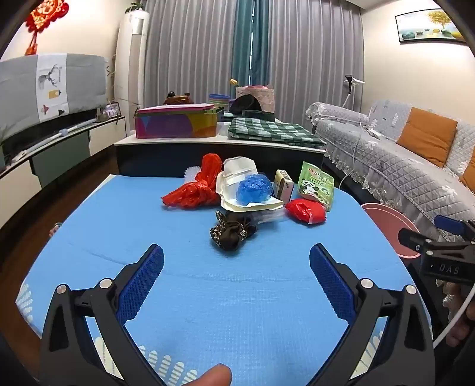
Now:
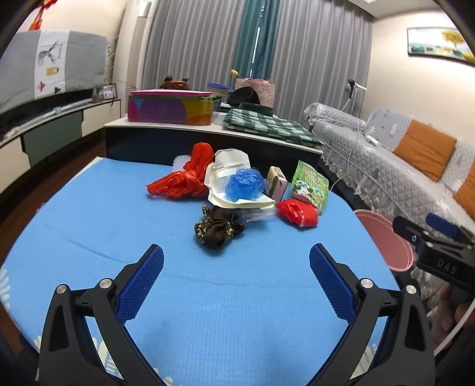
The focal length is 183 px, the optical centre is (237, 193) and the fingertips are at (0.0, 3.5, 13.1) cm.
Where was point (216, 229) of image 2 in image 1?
[230, 231]
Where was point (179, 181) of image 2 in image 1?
[192, 191]
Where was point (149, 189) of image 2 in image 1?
[164, 201]
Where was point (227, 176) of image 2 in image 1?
[237, 183]
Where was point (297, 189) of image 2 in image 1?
[304, 189]
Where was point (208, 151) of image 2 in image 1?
[217, 161]
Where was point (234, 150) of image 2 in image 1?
[241, 158]
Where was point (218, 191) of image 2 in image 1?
[230, 197]
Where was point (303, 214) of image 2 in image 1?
[311, 211]
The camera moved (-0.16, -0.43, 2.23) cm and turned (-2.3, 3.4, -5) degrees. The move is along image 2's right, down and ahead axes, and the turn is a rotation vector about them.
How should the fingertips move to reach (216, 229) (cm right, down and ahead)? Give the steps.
Same point in image 1: (230, 231)
Lens distortion: small
Without the rotation = (230, 231) rotated by (2.3, -3.4, 5) degrees = (216, 222)
Shift in y = 222 − 229 = -7 px, too small to triangulate
Estimated depth ≈ 23.4 cm
Right of the camera ≈ -2.8 cm
Down from the camera ≈ 4.7 cm
From the fingertips = (right, down, depth) − fingertips = (-2.8, 4.7, 23.4) − (0.0, 3.5, 13.1) = (-2.8, 1.2, 10.3) cm
Is that point where the fingertips would close? no
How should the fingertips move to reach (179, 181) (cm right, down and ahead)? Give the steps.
Same point in image 1: (192, 191)
Lens distortion: small
Without the rotation = (192, 191) rotated by (2.3, -3.4, 5) degrees = (181, 179)
Shift in x = 181 − 179 = 2 px, too small to triangulate
Estimated depth ≈ 31.2 cm
Right of the camera ≈ -10.2 cm
Down from the camera ≈ -2.2 cm
From the fingertips = (right, down, depth) − fingertips = (-10.2, -2.2, 31.2) − (0.0, 3.5, 13.1) = (-10.2, -5.7, 18.1) cm
Is that point where the fingertips would close? no
